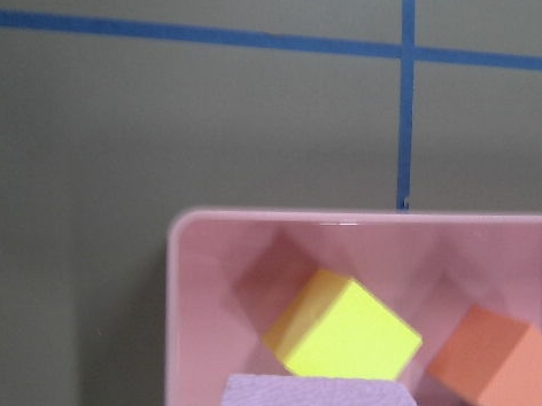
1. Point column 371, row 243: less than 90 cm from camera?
Yes
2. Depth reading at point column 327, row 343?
27.9 cm
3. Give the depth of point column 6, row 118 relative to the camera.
31.4 cm
